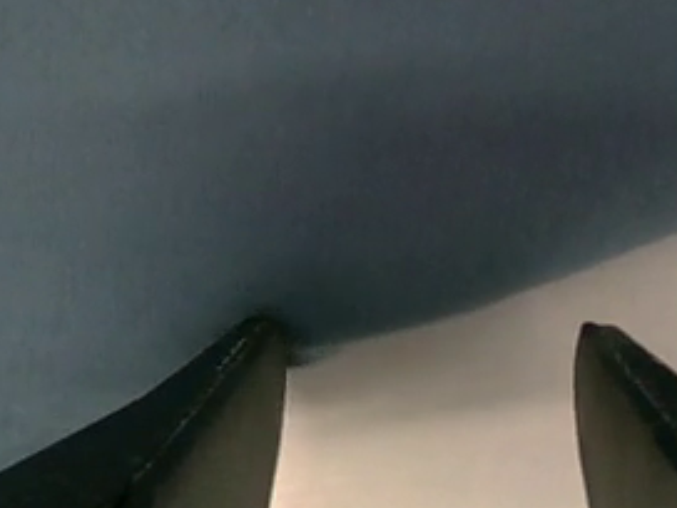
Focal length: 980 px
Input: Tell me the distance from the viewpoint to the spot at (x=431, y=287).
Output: 6.2in.
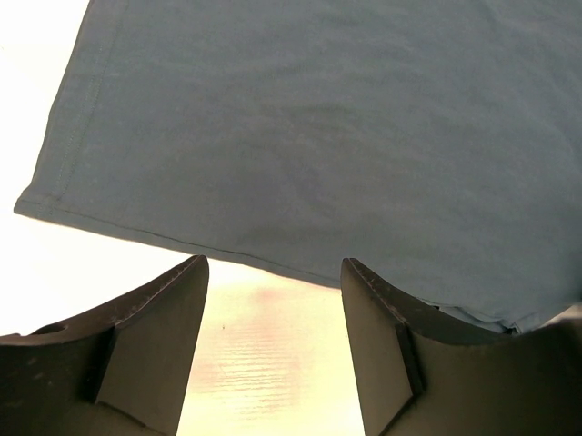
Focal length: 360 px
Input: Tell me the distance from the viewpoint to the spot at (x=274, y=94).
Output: 11.1in.
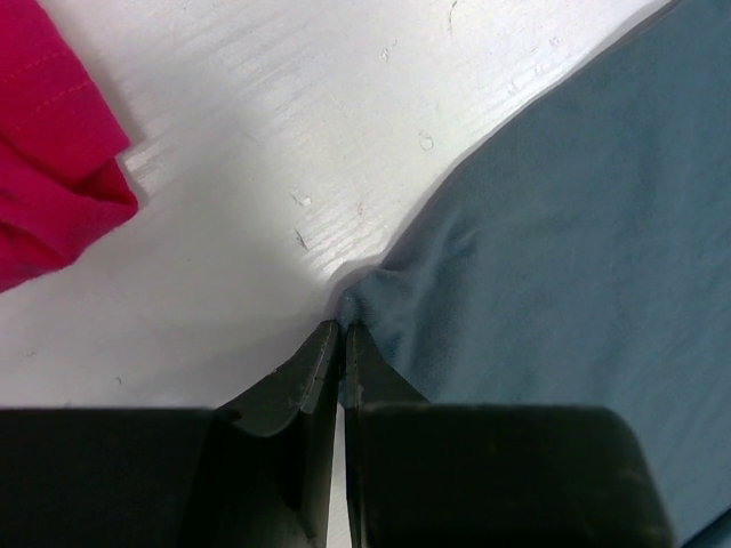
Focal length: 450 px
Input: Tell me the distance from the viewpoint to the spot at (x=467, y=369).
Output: 6.6in.
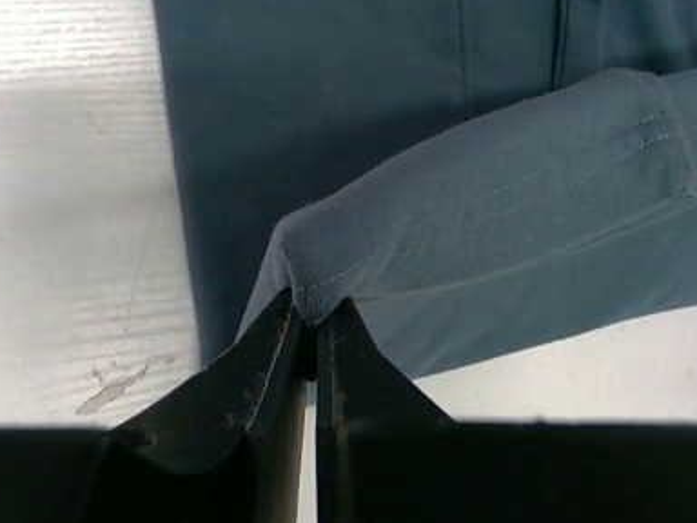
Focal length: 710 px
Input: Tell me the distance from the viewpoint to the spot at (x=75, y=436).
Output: 1.4in.
